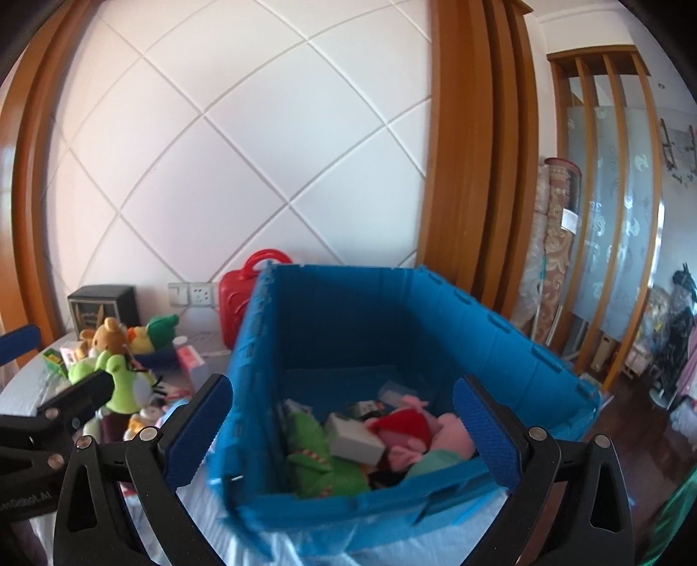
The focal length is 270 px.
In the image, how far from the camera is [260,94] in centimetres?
58.1

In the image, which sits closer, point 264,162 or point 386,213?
point 264,162

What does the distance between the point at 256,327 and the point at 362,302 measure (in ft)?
1.20

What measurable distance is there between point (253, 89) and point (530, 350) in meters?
0.89

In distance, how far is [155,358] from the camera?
53.5 centimetres

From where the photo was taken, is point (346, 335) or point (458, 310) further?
point (346, 335)

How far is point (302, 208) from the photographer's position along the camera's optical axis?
29.33 inches

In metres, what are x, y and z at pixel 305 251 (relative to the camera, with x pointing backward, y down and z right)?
(-0.795, -0.134, -0.118)

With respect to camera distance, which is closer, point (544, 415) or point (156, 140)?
point (544, 415)

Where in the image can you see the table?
(26, 391)

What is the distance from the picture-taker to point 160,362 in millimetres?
535

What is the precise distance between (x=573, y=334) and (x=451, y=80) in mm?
1350

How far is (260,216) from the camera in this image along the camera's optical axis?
72.0 centimetres

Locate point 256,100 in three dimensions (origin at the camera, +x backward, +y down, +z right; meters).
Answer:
(-0.586, -0.558, -0.251)

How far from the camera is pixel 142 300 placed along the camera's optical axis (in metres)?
0.69

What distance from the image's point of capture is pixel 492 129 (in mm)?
642

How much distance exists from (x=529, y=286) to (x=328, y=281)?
83.8 centimetres

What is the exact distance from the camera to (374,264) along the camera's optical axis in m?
0.87
